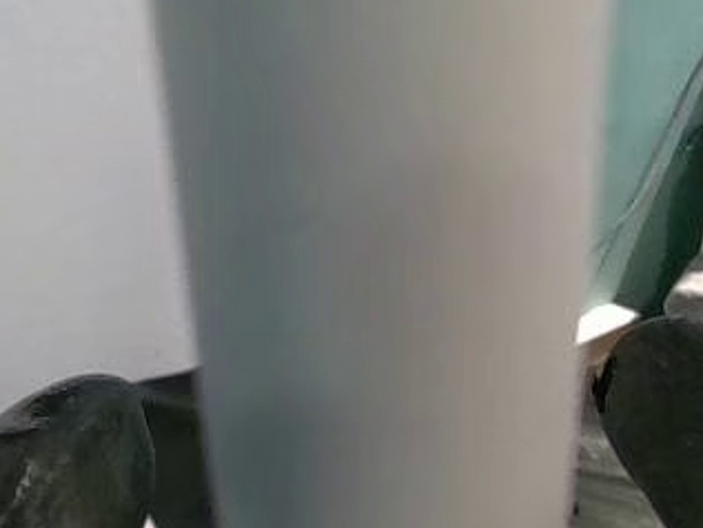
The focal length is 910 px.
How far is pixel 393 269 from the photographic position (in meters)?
0.070

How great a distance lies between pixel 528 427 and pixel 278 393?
0.024 meters

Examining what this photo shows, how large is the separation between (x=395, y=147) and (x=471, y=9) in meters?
0.011

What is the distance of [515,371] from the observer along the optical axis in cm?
7.9

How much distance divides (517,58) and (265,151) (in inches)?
0.78

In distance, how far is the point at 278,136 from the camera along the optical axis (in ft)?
0.223

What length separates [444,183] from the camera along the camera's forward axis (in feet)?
0.223

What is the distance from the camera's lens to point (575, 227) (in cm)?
7.8

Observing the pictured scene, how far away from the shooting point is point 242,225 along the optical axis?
72mm

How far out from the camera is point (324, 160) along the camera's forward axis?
0.067 m

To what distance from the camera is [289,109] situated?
0.219 feet

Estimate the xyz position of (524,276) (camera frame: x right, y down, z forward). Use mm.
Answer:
(14, 1, 74)

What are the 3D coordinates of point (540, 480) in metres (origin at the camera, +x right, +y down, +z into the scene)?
(0.018, 0.021, 0.089)

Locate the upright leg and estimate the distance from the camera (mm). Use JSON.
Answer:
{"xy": [373, 200], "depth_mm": 68}
